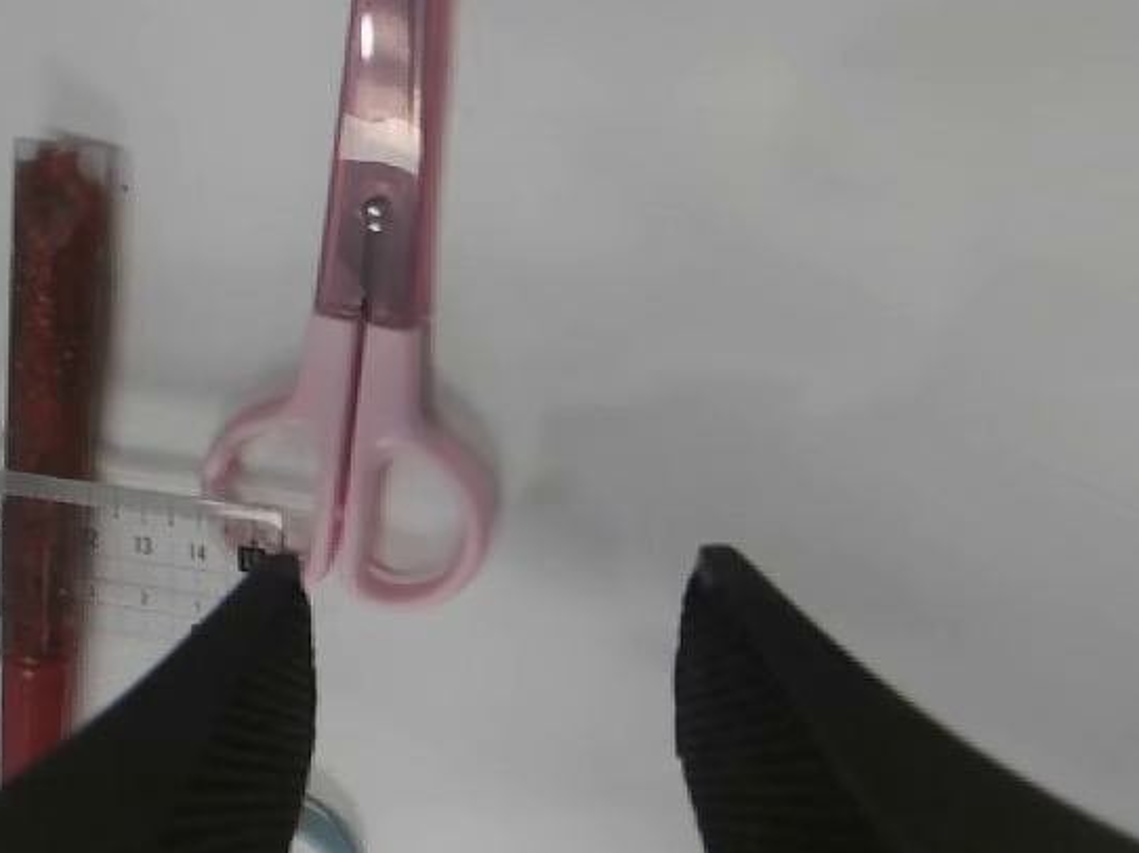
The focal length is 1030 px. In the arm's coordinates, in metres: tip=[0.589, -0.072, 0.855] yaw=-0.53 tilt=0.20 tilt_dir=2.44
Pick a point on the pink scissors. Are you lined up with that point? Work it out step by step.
Pink scissors: pixel (356, 402)
Spot straight below the gripper: (552, 375)
Gap right in the image ≈ -0.035 m
Gap up in the image ≈ -0.006 m
Image right, in the arm's axes = (cos(yaw), sin(yaw)) = (cos(-0.53), sin(-0.53)) = (0.863, -0.506)
Image up, in the arm's axes = (-sin(yaw), cos(yaw)) = (0.506, 0.863)
Move = gap right × image right + gap up × image up = -0.035 × (0.863, -0.506) + (-0.006) × (0.506, 0.863) = (-0.033, 0.013) m
New position = tip + move = (0.589, -0.072) + (-0.033, 0.013) = (0.556, -0.059) m
Length of the move = √((-0.033)² + 0.013²) = 0.035 m
Lined up (within 0.02 m)? 0.035 ≥ 0.02, so no
